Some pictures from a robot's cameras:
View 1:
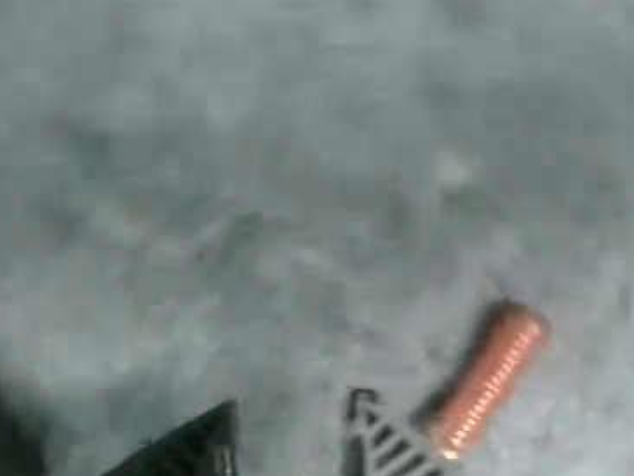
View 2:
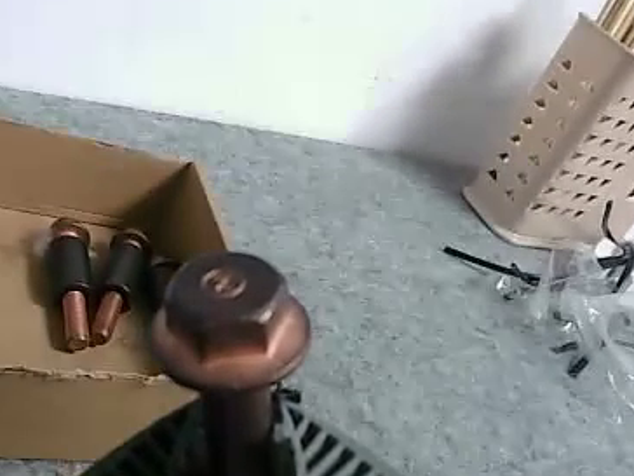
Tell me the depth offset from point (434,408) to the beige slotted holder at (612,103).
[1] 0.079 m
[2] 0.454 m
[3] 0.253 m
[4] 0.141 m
[4]
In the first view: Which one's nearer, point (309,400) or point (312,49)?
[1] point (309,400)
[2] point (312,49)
[2]
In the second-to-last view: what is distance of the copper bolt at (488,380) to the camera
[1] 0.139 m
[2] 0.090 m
[1]
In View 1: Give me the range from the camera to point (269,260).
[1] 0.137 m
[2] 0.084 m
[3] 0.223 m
[1]
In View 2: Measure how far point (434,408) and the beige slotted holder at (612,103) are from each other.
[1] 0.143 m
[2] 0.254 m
[2]
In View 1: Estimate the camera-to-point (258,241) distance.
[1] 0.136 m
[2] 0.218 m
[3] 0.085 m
[1]
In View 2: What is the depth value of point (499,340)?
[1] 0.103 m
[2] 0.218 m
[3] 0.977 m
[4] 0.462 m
[4]
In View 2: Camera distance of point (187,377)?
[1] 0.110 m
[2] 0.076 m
[1]
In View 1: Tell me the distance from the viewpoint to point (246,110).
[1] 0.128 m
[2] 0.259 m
[1]
